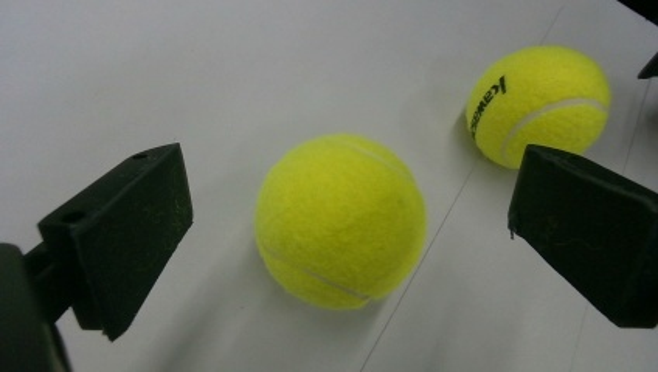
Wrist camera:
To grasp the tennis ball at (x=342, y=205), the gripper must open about 60 mm.
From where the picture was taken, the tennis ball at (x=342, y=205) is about 103 mm away.
